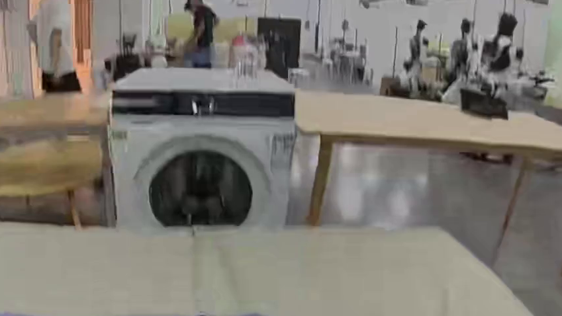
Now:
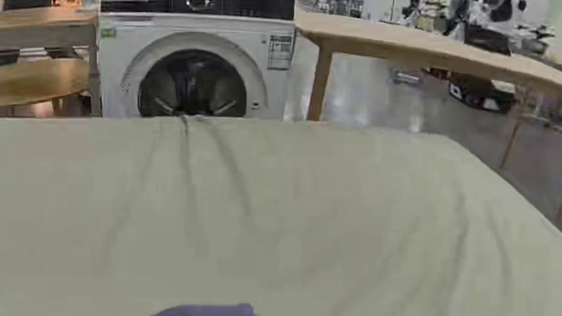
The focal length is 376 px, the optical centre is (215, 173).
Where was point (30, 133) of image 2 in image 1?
[50, 243]
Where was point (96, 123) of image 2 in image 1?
[112, 237]
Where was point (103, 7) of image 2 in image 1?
[114, 109]
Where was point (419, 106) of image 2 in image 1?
[424, 163]
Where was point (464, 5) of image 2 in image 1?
[464, 56]
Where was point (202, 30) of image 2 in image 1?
[208, 132]
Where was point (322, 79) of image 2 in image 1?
[324, 165]
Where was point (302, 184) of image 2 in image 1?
[298, 303]
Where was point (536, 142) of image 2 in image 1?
[540, 190]
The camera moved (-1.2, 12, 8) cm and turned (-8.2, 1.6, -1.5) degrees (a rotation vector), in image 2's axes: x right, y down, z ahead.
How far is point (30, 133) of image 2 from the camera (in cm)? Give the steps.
Match in image 1: (50, 243)
Lens distortion: too large to triangulate
Estimated depth: about 68.9 cm
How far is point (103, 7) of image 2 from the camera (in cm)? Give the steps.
Match in image 1: (114, 109)
Lens distortion: too large to triangulate
Estimated depth: about 100.7 cm
